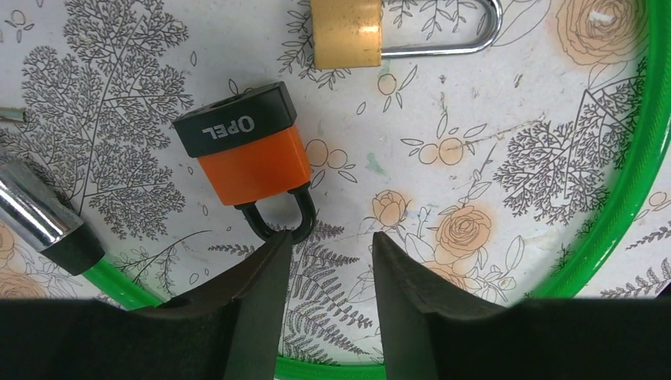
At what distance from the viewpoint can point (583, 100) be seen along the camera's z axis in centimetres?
14.3

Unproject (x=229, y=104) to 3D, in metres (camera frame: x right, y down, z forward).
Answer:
(-0.039, -0.032, 0.123)

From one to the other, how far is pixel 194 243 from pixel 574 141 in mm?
189

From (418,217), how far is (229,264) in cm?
10.2

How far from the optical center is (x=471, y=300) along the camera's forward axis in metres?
0.076

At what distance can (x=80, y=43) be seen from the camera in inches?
5.55

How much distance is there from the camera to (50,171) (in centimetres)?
16.5

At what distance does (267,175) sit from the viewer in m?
0.136

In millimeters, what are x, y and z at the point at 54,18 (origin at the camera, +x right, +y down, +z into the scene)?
(-115, -71, 138)

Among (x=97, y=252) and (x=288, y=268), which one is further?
(x=97, y=252)

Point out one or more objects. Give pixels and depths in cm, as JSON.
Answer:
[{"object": "orange padlock", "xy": [249, 146], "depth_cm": 13.1}]

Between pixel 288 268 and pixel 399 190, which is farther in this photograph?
pixel 399 190

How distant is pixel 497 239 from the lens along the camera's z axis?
0.559ft

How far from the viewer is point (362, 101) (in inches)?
5.78

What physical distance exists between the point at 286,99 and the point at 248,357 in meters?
0.090

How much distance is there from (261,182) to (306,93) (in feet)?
0.142

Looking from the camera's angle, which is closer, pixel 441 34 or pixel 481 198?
pixel 441 34

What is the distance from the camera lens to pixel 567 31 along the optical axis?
0.438ft
